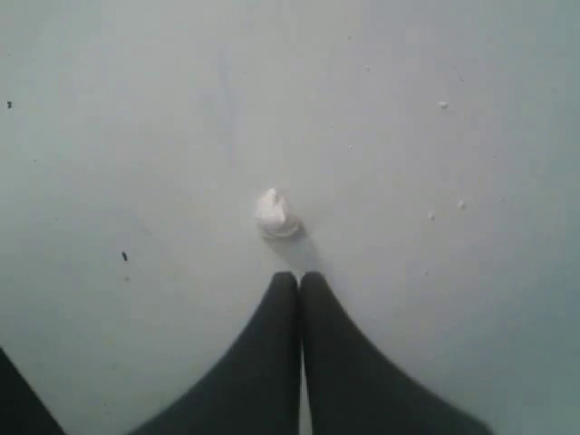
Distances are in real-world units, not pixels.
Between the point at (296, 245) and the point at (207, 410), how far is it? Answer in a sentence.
A straight line from the point at (207, 410) to the point at (296, 245) would be 140 millimeters long.

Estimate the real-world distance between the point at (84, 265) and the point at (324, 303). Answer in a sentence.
Taking depth into account, the point at (84, 265) and the point at (324, 303) are 148 millimeters apart.

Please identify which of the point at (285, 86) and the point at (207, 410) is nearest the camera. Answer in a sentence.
Comparing the point at (285, 86) with the point at (207, 410), the nearer to the camera is the point at (207, 410).

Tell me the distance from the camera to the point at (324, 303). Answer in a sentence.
Along the camera's viewing axis, the point at (324, 303) is 102 millimeters out.

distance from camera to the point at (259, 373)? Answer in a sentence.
The estimated depth of the point at (259, 373) from the camera is 74 millimeters.

